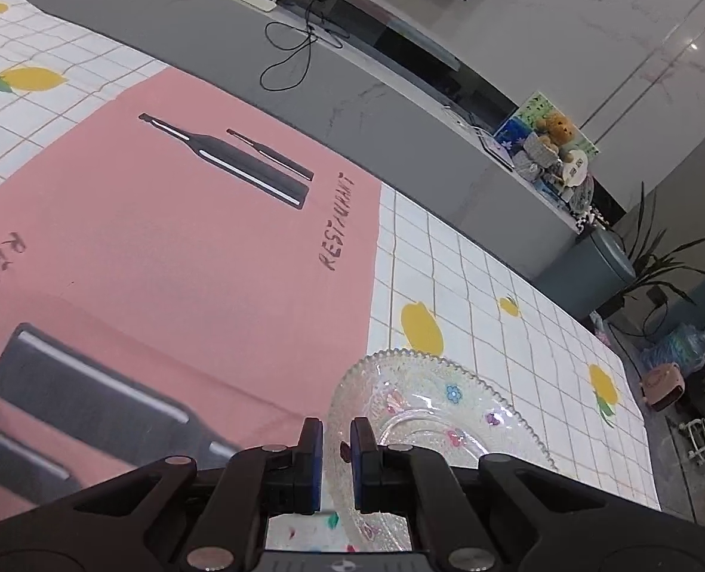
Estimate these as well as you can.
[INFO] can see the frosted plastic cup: no
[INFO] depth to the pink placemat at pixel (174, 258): 10.9 inches
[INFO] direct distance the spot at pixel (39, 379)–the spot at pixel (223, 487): 6.4 inches
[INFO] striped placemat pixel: no striped placemat in view
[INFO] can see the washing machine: no
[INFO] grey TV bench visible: yes
